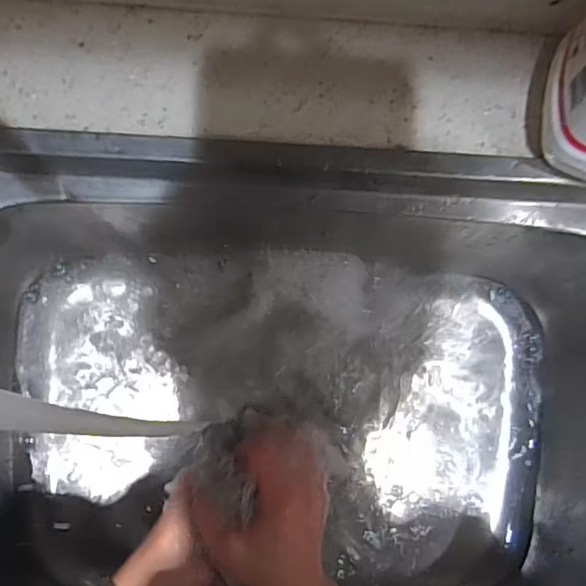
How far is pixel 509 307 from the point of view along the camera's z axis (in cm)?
54.7

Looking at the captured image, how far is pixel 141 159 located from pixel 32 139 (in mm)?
68

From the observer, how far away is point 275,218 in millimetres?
492

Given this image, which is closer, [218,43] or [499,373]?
[218,43]

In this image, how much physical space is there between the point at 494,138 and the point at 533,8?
70mm

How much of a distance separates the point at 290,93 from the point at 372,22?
6.6cm

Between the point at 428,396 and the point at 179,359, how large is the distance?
0.817 ft

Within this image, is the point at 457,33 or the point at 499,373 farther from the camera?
the point at 499,373

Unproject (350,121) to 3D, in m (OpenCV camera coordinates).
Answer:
(0.035, -0.101, 0.389)

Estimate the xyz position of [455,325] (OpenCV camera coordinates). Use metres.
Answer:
(0.157, 0.039, 0.547)

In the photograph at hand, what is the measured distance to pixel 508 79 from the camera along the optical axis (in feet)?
1.312

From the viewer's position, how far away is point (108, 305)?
1.704 feet

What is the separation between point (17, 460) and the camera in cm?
48.0

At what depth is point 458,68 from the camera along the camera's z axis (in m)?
0.398

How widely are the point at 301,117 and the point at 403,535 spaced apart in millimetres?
384

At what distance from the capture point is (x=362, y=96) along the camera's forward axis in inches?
15.34

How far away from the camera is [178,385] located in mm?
512

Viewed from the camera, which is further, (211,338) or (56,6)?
(211,338)

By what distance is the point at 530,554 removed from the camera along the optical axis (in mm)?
497

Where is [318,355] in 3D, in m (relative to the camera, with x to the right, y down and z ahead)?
(0.022, 0.063, 0.501)

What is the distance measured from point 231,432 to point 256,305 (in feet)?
0.549
